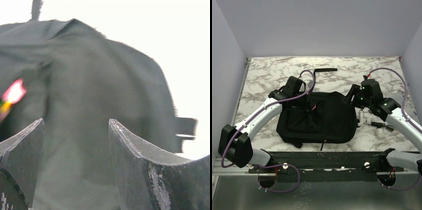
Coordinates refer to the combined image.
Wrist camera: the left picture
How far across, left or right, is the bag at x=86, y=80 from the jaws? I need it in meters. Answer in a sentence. The lateral move that lines the hand up with the bag at x=86, y=80 is 0.011 m to the right.
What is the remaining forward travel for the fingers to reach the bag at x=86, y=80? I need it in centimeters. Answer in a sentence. The remaining forward travel before the fingers are even with the bag at x=86, y=80 is 11.1 cm.
